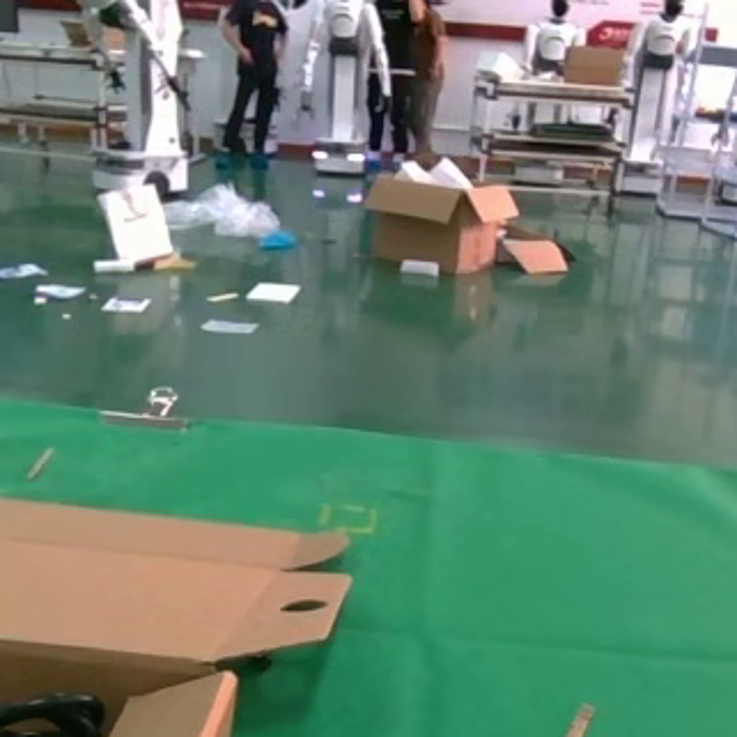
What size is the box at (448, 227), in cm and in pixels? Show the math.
Actual size ≈ 56.8 cm
Edges: (375, 221), (496, 231)
Apparent size = sqrt((496 - 375)^2 + (231 - 221)^2) = 121 px
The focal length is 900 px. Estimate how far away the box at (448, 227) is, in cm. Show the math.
Depth = focal length * actual size / apparent size = 900 * 56.8 / 121 = 422.5 cm
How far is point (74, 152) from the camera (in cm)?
555.2
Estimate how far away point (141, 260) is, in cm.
384.0
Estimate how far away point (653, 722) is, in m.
0.458
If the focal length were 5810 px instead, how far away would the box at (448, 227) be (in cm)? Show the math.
Depth = focal length * actual size / apparent size = 5810 * 56.8 / 121 = 2727.3 cm
